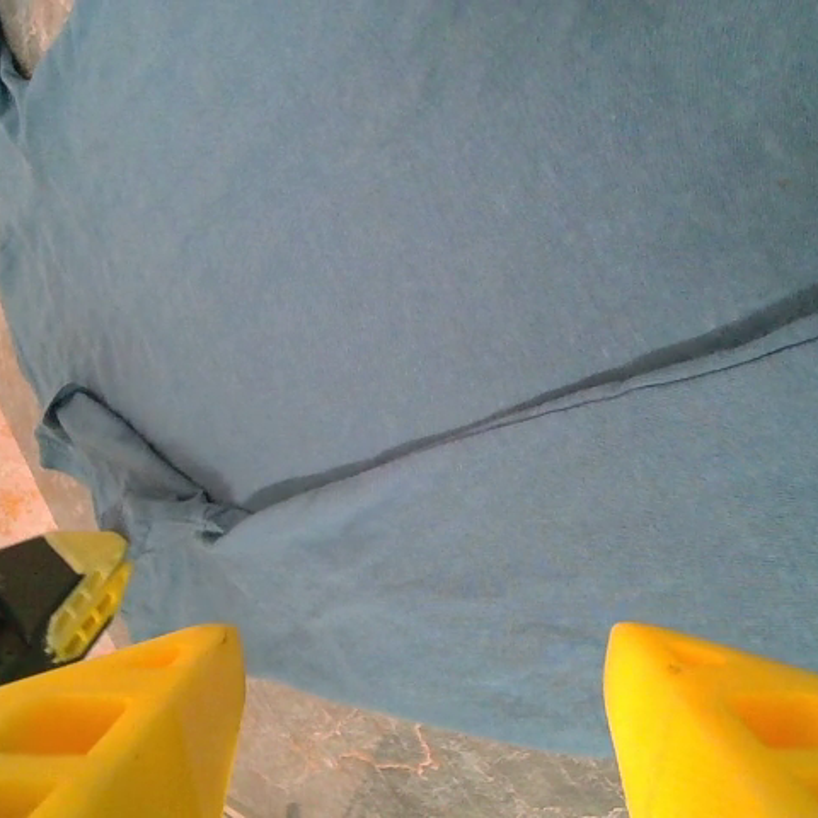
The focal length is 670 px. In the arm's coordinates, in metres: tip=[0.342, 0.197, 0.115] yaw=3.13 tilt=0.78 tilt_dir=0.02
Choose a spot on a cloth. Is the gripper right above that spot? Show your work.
Cloth: pixel (551, 401)
Spot straight below the gripper: (713, 419)
Error right in the image ≈ -0.044 m
Error up in the image ≈ -0.011 m, after correcting for the viewing angle (in raw pixels, the point is above the landing spot)
Image right, in the arm's axes = (cos(yaw), sin(yaw)) = (cos(3.13), sin(3.13)) = (-1.000, 0.012)
Image up, in the arm's axes = (-sin(yaw), cos(yaw)) = (-0.012, -1.000)
Move = error right × image right + error up × image up = -0.044 × (-1.000, 0.012) + (-0.011) × (-0.012, -1.000) = (0.044, 0.010) m
Target = tip + move = (0.342, 0.197) + (0.044, 0.010) = (0.386, 0.207) m
Distance to move = √(0.044² + 0.010²) = 0.045 m
Lined up (within 0.02 m)? 0.045 ≥ 0.02, so no
